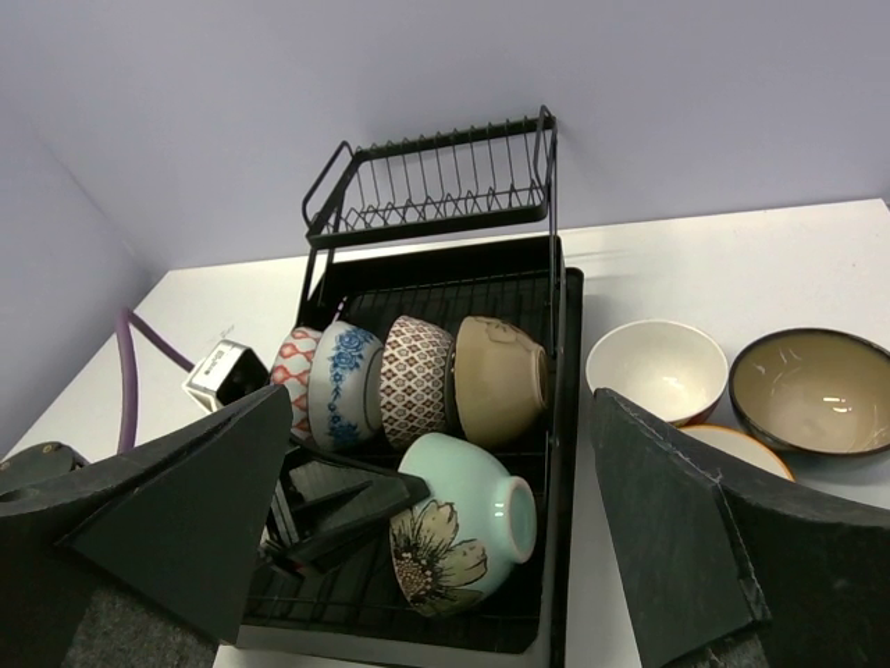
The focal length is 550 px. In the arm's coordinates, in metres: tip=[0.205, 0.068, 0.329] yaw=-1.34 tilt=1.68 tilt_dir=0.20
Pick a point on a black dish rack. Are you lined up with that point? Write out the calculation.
Black dish rack: at (351, 613)
Going straight down, the gripper lands: below the picture
Error right in the picture: about -0.171 m
Error up in the picture: about 0.059 m
Picture right, in the arm's axes = (cos(yaw), sin(yaw)) = (cos(-1.34), sin(-1.34)) = (0.229, -0.973)
Picture up, in the arm's axes = (-sin(yaw), cos(yaw)) = (0.973, 0.229)
Move = error right * picture right + error up * picture up = -0.171 * (0.229, -0.973) + 0.059 * (0.973, 0.229) = (0.018, 0.180) m
Goal = tip + move = (0.205, 0.068) + (0.018, 0.180) = (0.223, 0.248) m
Distance to move = sqrt(0.018^2 + 0.180^2) = 0.181 m
Lined up (within 0.02 m)? 0.181 >= 0.02, so no
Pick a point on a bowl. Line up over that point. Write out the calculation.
Bowl: at (665, 365)
Going straight down, the gripper lands: below the picture
Error right in the picture: about 0.114 m
Error up in the picture: about 0.253 m
Picture right, in the arm's axes = (cos(yaw), sin(yaw)) = (cos(-1.34), sin(-1.34)) = (0.229, -0.973)
Picture up, in the arm's axes = (-sin(yaw), cos(yaw)) = (0.973, 0.229)
Move = error right * picture right + error up * picture up = 0.114 * (0.229, -0.973) + 0.253 * (0.973, 0.229) = (0.272, -0.053) m
Goal = tip + move = (0.205, 0.068) + (0.272, -0.053) = (0.477, 0.015) m
Distance to move = sqrt(0.272^2 + (-0.053)^2) = 0.277 m
Lined up to begin with (within 0.02 m)? 0.277 >= 0.02, so no
